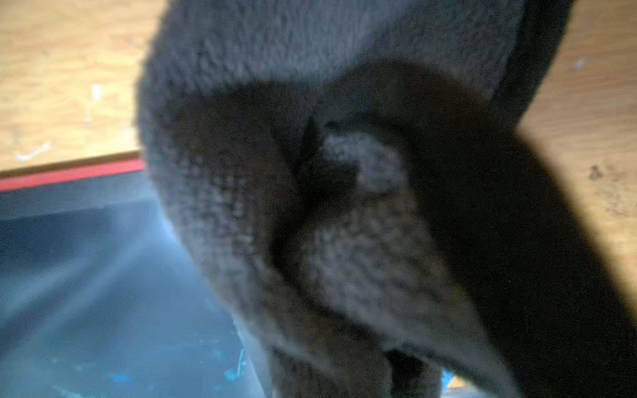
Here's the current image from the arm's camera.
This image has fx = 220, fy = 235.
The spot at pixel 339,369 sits 0.056 m from the camera.
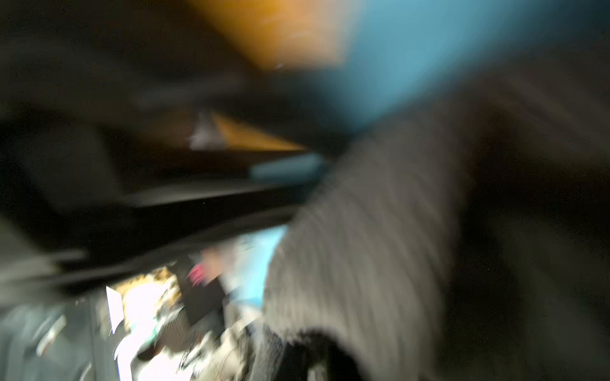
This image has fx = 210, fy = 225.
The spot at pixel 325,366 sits 0.065 m from the camera.
